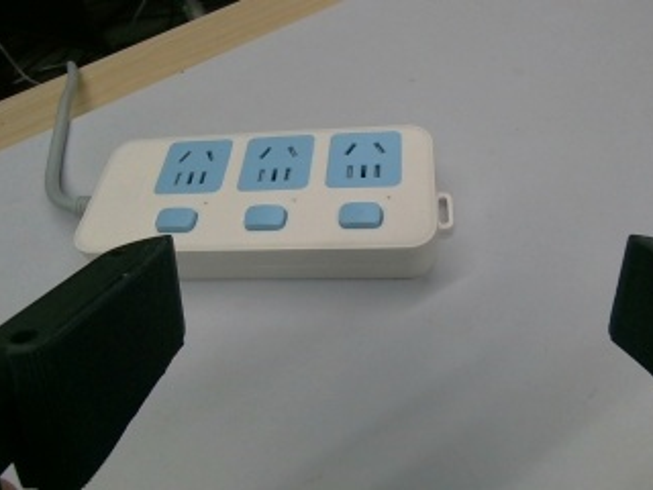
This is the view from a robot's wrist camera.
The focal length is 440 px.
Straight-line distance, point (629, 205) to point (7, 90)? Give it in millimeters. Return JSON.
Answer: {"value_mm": 1868}
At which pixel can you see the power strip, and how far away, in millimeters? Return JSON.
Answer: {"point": [264, 201], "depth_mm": 203}
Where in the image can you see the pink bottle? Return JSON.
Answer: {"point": null}
